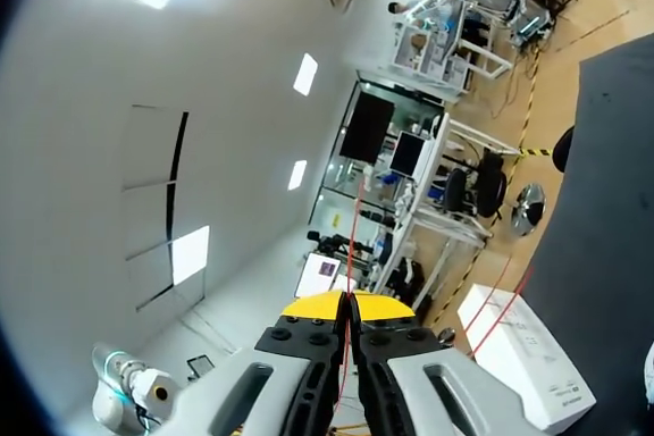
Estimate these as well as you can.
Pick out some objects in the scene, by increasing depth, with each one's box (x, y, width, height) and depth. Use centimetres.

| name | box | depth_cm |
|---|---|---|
| black monitor | [186, 354, 29, 24] | 114.2 |
| black office chair | [442, 151, 64, 67] | 140.2 |
| white desk | [372, 114, 147, 179] | 186.4 |
| black monitor | [389, 132, 36, 45] | 203.8 |
| black monitor | [339, 93, 55, 72] | 212.1 |
| black monitor | [294, 252, 47, 45] | 245.7 |
| white desk | [388, 0, 81, 97] | 376.5 |

